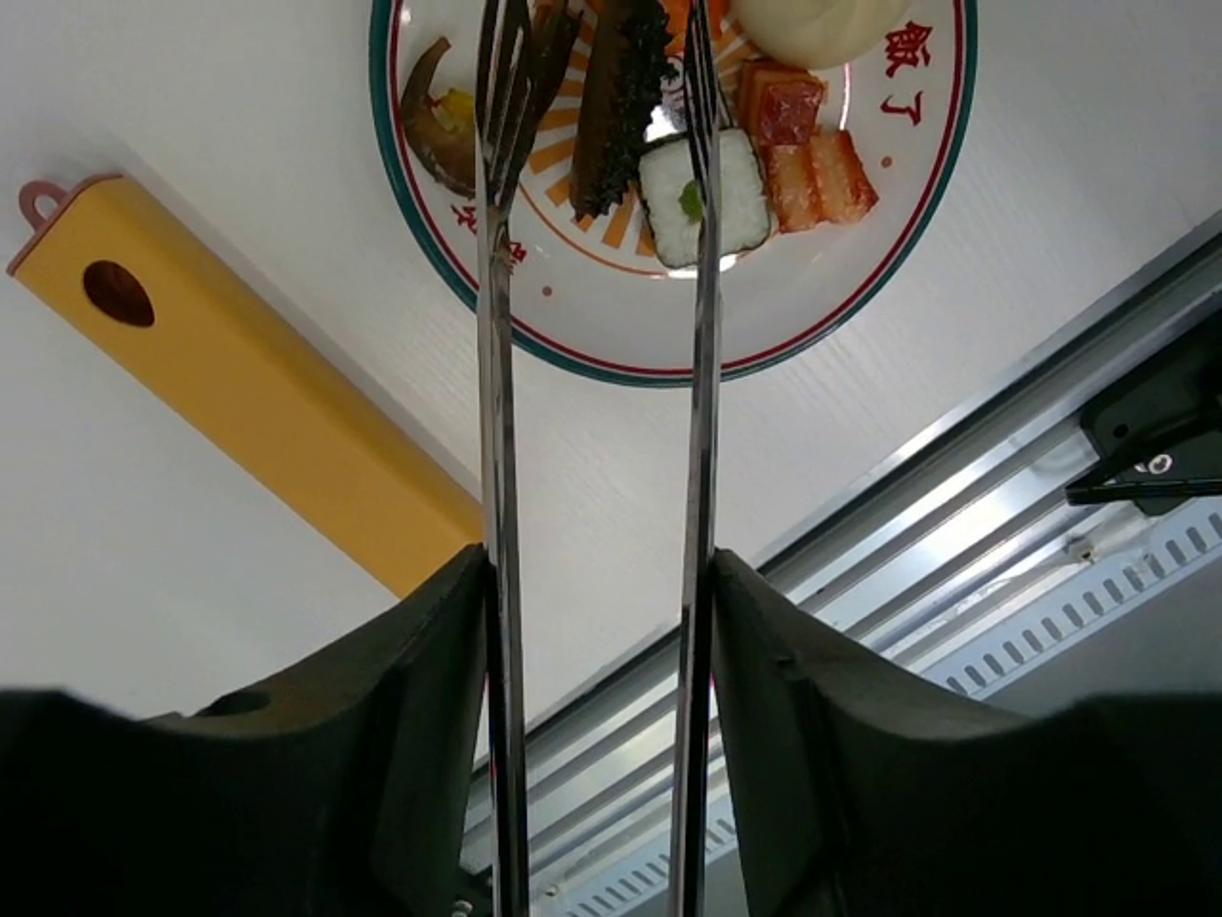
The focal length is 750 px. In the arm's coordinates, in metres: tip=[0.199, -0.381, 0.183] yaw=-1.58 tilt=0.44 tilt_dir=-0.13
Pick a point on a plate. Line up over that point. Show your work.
Plate: at (604, 314)
Where the gripper would land: (587, 353)
Error right in the picture ≈ 0.007 m
Error up in the picture ≈ 0.013 m
Picture right, in the arm's axes = (cos(yaw), sin(yaw)) = (cos(-1.58), sin(-1.58)) = (-0.009, -1.000)
Picture up, in the arm's axes = (-sin(yaw), cos(yaw)) = (1.000, -0.009)
Move = error right × picture right + error up × picture up = 0.007 × (-0.009, -1.000) + 0.013 × (1.000, -0.009) = (0.013, -0.007) m
New position = tip + move = (0.199, -0.381) + (0.013, -0.007) = (0.212, -0.388) m
Distance to move = √(0.013² + (-0.007)²) = 0.015 m
Lined up already (within 0.02 m)? 0.015 < 0.02, so yes
